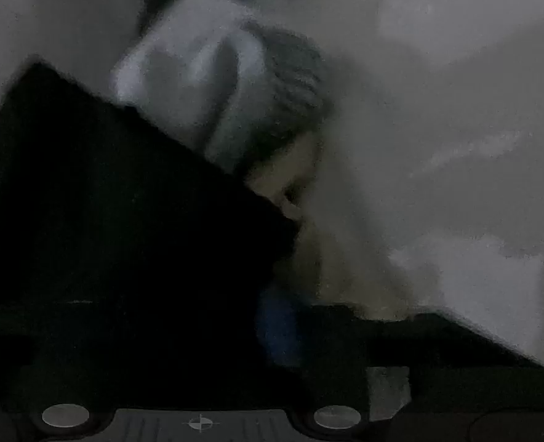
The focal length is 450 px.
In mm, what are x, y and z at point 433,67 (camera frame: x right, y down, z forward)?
(78, -69, 200)

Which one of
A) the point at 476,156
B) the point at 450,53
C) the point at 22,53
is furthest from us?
the point at 22,53

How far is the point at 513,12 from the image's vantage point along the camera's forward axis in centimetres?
18.1

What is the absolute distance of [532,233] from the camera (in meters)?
0.132

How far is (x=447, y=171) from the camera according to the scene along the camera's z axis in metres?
0.167

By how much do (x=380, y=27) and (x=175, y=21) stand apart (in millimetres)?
343

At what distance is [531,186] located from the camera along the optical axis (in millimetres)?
140

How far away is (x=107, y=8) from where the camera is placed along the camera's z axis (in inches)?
20.70

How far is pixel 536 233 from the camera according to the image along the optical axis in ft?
0.429

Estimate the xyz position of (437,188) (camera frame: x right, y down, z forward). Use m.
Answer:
(0.062, -0.011, 0.166)

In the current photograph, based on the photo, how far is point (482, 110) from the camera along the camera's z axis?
169mm

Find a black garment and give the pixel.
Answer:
(109, 201)

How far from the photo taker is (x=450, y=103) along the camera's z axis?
0.598ft

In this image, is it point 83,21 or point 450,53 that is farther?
point 83,21

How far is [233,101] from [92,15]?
40.4 centimetres

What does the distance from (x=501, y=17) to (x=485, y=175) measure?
0.296 ft

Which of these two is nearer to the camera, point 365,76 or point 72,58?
point 365,76

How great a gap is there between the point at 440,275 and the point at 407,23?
15.2 centimetres
